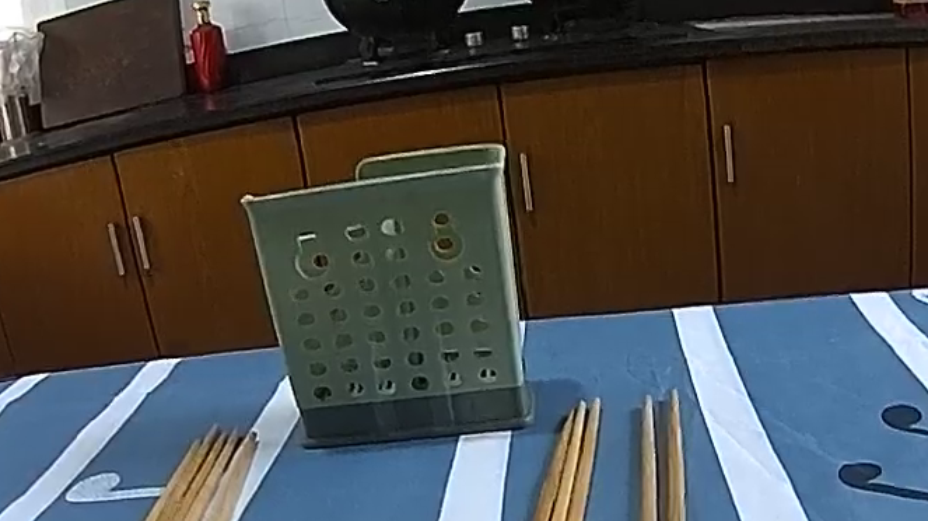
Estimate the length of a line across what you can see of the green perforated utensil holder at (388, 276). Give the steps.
Physical size ≈ 12.9 cm
Edges: (271, 311), (515, 283)
Size in the image = √((515 − 271)² + (311 − 283)²) = 246 px
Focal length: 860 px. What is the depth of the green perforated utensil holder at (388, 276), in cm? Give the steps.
Depth = focal length × physical size ÷ size in the image = 860 × 12.9 ÷ 246 = 45.1 cm
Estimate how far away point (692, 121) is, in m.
1.54
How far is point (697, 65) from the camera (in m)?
1.50
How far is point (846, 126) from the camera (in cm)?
154.9
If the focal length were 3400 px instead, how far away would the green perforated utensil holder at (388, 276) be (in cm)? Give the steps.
Depth = focal length × physical size ÷ size in the image = 3400 × 12.9 ÷ 246 = 178.3 cm
